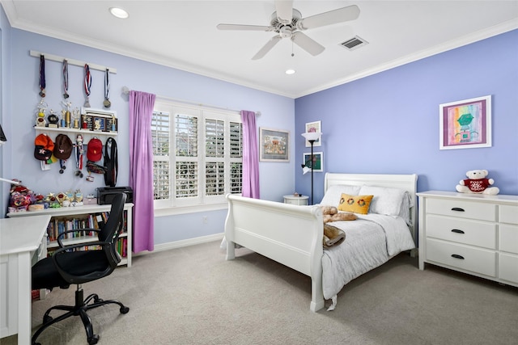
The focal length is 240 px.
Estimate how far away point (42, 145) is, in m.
2.709
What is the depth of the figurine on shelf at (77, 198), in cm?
287.3
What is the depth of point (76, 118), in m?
2.945
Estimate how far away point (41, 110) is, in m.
2.730
